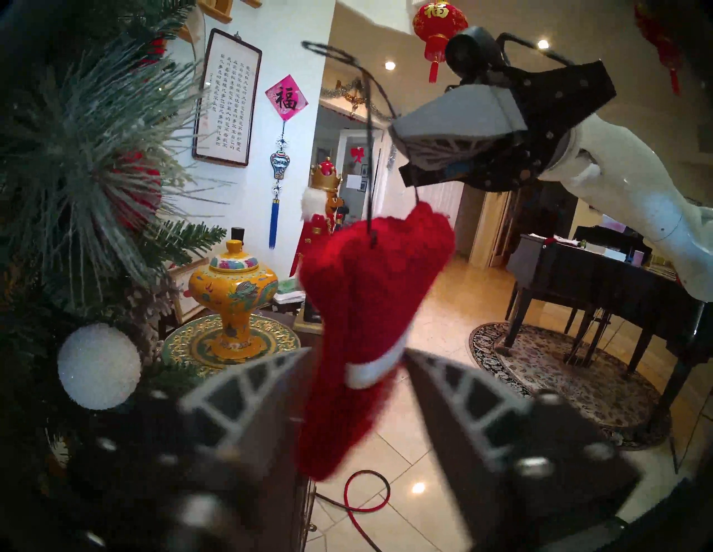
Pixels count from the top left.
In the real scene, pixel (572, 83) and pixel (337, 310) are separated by 16.5 centimeters, point to point.
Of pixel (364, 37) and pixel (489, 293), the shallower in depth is pixel (364, 37).
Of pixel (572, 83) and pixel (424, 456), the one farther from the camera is pixel (424, 456).
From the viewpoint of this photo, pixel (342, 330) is 9.3 centimeters away.
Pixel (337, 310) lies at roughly 9.0 centimeters from the camera.
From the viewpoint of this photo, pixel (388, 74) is 278.2 centimeters away.
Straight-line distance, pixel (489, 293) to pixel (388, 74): 305.9 centimeters.
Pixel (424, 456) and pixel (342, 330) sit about 129.8 centimeters from each other.
